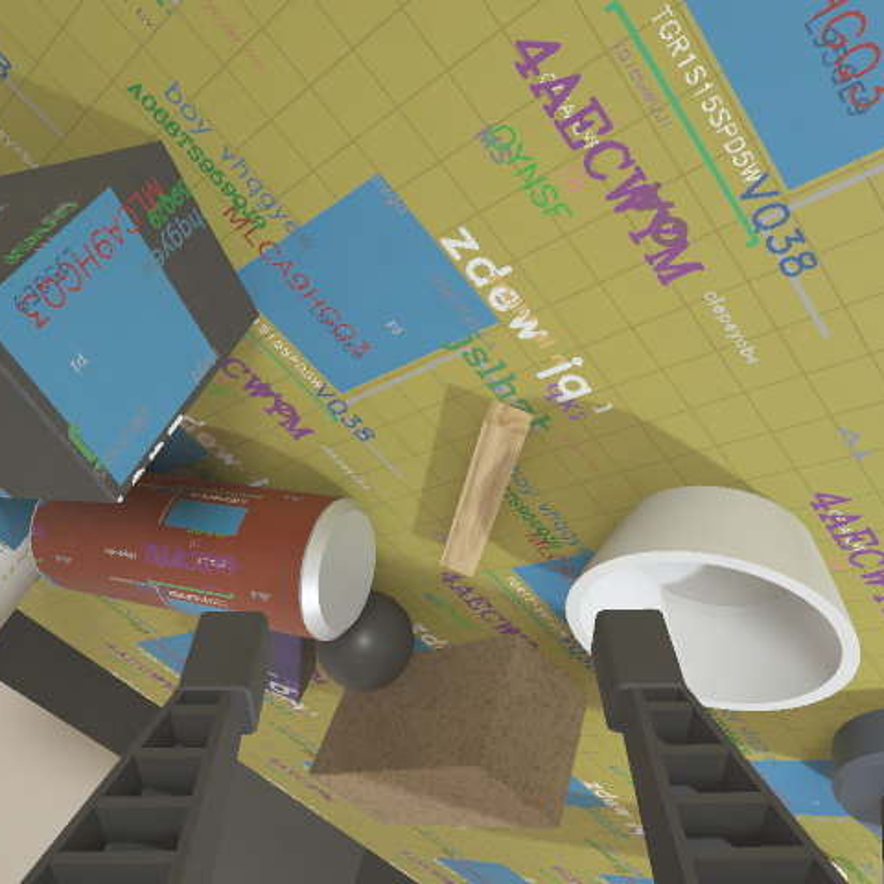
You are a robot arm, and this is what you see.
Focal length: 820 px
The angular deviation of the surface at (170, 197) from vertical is 0 deg.
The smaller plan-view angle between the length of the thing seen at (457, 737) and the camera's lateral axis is 45 deg.
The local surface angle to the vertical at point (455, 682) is 0 deg.
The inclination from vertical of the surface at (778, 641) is 20 deg.
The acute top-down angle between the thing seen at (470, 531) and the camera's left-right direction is 81 deg.
